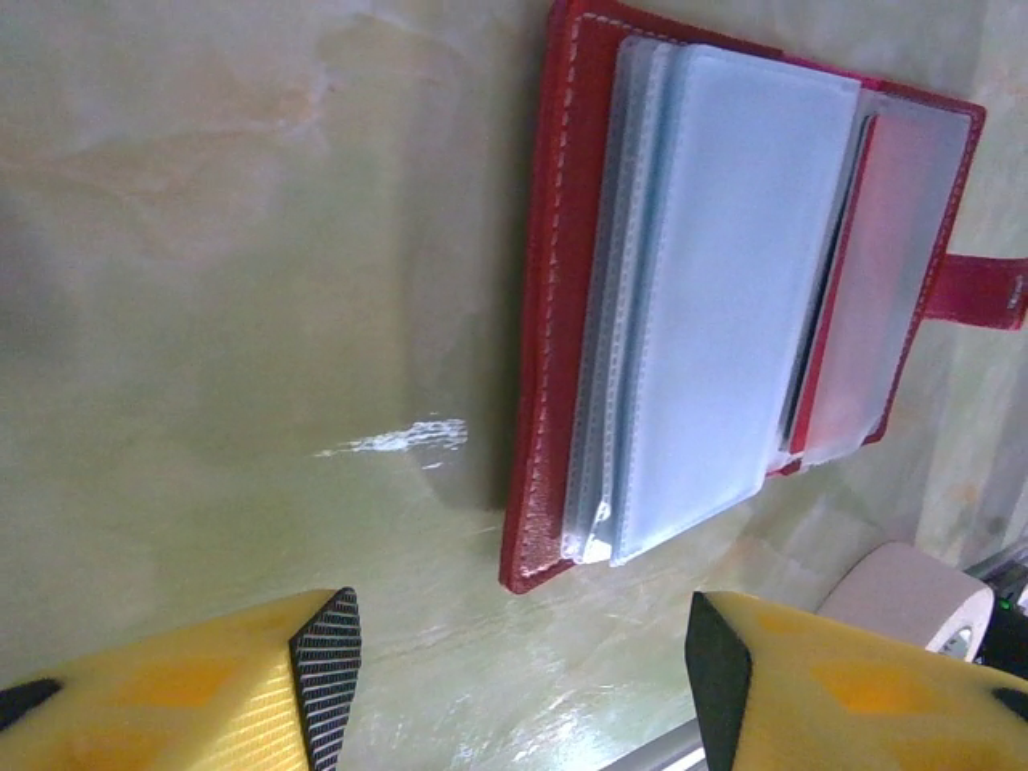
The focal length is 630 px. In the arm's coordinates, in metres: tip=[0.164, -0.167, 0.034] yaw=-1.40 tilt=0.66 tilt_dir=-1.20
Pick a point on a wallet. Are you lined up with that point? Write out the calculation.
Wallet: pixel (744, 201)
Spot straight below the gripper: (437, 506)
Gap right in the image ≈ 0.058 m
Gap up in the image ≈ 0.052 m
Image right, in the arm's axes = (cos(yaw), sin(yaw)) = (cos(-1.40), sin(-1.40)) = (0.170, -0.985)
Image up, in the arm's axes = (-sin(yaw), cos(yaw)) = (0.985, 0.170)
Move = gap right × image right + gap up × image up = 0.058 × (0.170, -0.985) + 0.052 × (0.985, 0.170) = (0.061, -0.048) m
Goal = tip + move = (0.164, -0.167) + (0.061, -0.048) = (0.225, -0.215) m
Distance to move = √(0.061² + (-0.048)²) = 0.078 m
Lined up (within 0.02 m)? 0.078 ≥ 0.02, so no
